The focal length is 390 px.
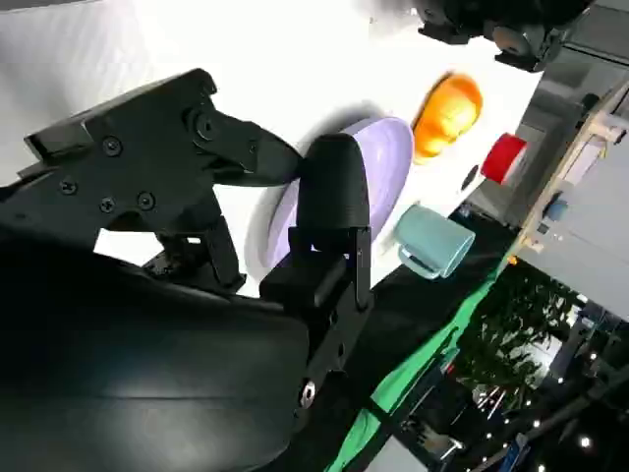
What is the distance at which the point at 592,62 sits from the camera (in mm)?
2140

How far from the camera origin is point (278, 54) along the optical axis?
0.22 meters

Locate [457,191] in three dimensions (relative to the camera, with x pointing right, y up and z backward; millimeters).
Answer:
(271, 92, -733)

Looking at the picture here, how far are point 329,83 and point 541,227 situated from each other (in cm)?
250.1

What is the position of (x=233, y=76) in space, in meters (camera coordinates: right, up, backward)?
(-0.044, 0.088, -0.208)

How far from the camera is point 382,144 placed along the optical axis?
367mm

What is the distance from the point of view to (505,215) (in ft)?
7.41

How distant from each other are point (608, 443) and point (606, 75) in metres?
3.50

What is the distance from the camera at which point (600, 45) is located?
6.948ft

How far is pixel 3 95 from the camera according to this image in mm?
139

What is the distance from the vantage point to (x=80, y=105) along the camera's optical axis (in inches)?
6.26

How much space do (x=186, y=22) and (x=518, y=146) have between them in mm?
739

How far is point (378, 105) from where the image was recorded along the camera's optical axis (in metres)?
0.34

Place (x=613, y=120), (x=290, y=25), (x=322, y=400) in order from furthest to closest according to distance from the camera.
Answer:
(x=613, y=120) > (x=322, y=400) > (x=290, y=25)

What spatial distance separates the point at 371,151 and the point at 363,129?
0.08 m

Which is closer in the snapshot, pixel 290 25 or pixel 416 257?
pixel 290 25

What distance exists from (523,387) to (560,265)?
198.4 centimetres

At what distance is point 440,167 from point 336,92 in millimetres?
339

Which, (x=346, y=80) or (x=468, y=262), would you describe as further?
(x=468, y=262)

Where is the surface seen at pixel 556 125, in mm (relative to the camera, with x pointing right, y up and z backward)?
(1270, 600, -2004)

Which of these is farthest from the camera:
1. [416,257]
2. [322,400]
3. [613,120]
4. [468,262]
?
[613,120]

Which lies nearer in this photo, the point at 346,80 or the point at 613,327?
the point at 346,80

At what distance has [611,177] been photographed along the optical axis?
2.02 meters
